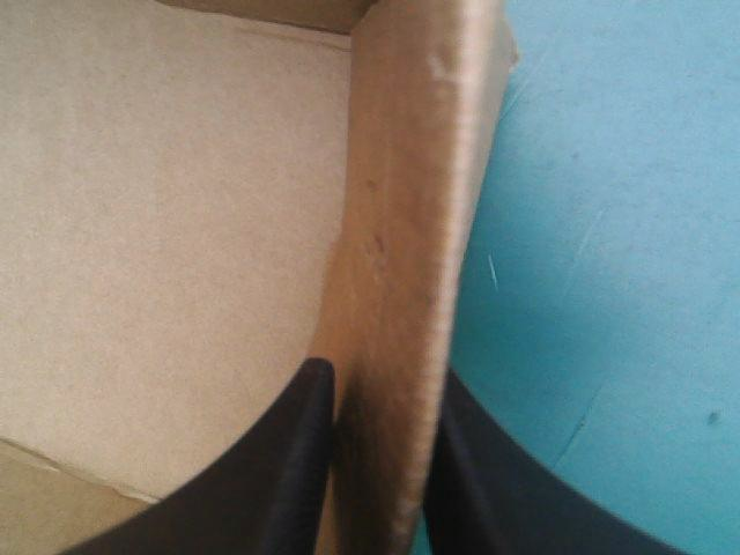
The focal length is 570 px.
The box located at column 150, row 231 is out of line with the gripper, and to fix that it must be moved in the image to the right.
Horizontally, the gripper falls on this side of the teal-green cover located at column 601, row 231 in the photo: left
